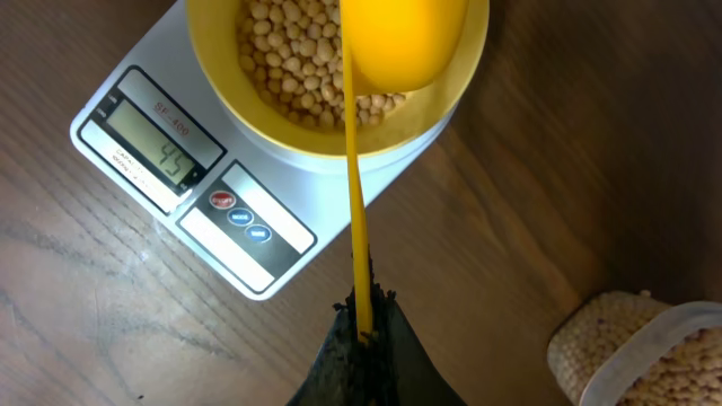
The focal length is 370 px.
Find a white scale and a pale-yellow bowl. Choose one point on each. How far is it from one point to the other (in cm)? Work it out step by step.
White scale: at (246, 197), depth ≈ 21.3 cm
Pale-yellow bowl: at (432, 100), depth ≈ 16.3 cm
Offset in the image plane ≈ 10.7 cm
Depth offset = 21.3 − 16.3 = 5.0 cm
Distance = √(offset in the image plane² + depth offset²) = √(10.7² + 5.0²) = 11.8 cm
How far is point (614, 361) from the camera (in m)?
0.201
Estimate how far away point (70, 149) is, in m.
0.219
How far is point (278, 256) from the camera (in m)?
0.222
